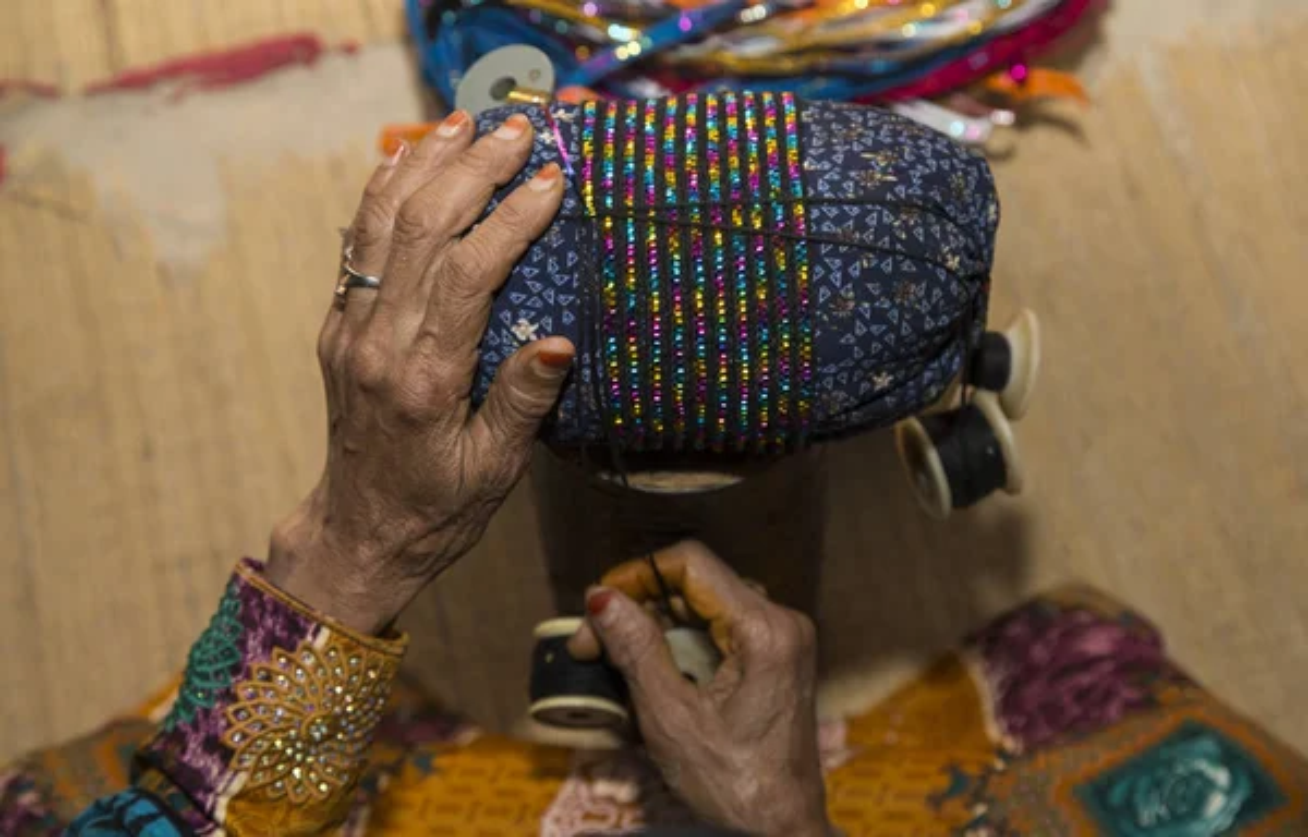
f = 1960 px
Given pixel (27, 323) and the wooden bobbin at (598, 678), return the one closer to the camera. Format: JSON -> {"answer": "wooden bobbin at (598, 678)"}
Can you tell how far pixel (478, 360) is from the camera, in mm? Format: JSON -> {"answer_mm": 610}
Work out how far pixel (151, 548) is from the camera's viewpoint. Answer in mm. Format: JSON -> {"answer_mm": 916}
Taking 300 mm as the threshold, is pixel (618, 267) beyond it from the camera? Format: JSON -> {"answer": true}
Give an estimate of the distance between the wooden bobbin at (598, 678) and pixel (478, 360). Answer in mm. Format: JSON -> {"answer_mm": 144}
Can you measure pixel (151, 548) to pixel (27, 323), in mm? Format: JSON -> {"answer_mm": 130}
